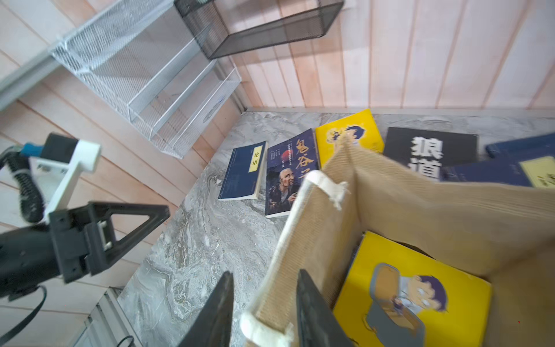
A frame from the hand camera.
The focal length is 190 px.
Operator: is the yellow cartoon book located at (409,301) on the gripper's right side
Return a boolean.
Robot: True
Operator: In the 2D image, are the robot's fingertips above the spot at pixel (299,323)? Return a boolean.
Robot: True.
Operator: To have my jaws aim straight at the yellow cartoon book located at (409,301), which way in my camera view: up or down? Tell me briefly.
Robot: Down, toward the yellow cartoon book located at (409,301).
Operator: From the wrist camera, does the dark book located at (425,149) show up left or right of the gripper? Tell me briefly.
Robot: Hmm, right.
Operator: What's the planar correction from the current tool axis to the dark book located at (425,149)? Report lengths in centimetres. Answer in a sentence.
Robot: Move the gripper 31.2 centimeters right and 4.9 centimeters down.
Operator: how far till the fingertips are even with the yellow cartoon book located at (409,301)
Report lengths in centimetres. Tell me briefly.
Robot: Roughly 10.3 centimeters ahead of the tips.
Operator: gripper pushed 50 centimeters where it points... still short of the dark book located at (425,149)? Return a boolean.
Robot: False
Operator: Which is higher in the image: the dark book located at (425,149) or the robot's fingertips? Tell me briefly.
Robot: The dark book located at (425,149) is higher in the image.
